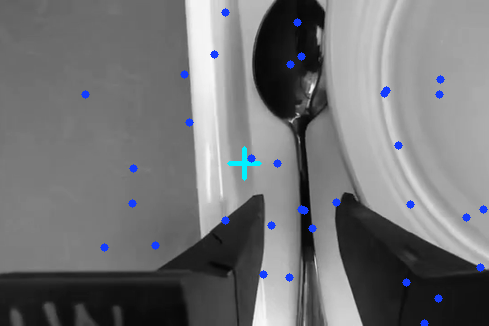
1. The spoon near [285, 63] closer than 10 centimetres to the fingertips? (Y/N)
Y
